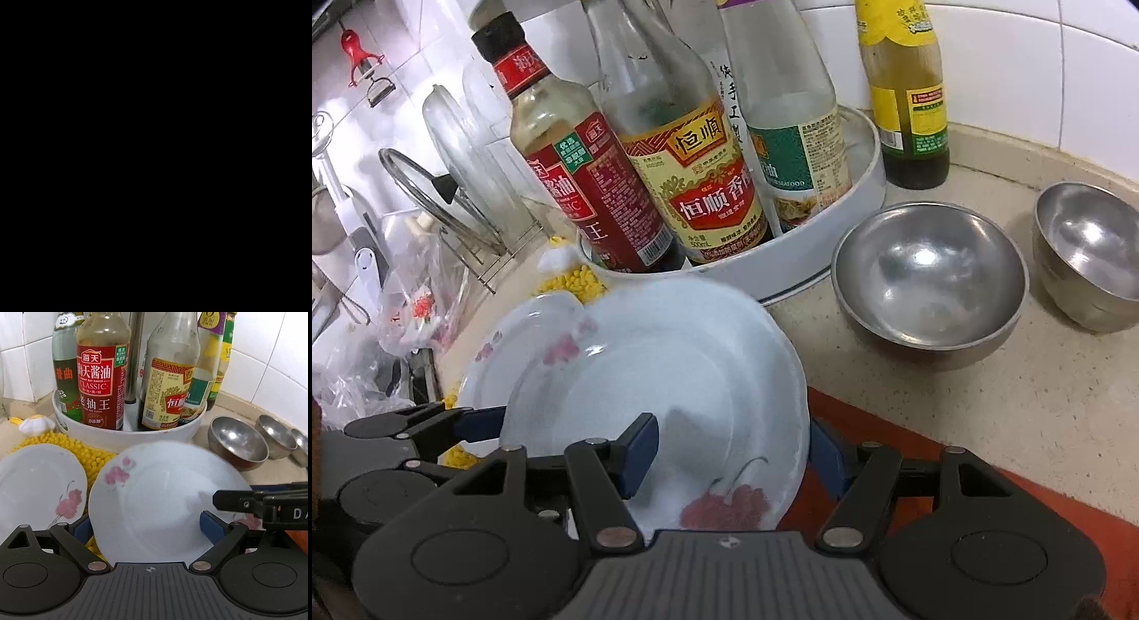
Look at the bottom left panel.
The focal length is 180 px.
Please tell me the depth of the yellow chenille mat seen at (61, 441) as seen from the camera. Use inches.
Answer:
9.8 in
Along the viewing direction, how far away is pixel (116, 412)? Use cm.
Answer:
22.8 cm
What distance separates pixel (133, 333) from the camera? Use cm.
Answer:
23.3 cm
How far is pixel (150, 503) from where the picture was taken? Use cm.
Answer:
14.8 cm
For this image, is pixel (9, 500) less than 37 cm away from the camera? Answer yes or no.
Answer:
yes
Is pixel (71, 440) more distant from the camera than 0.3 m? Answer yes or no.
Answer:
no
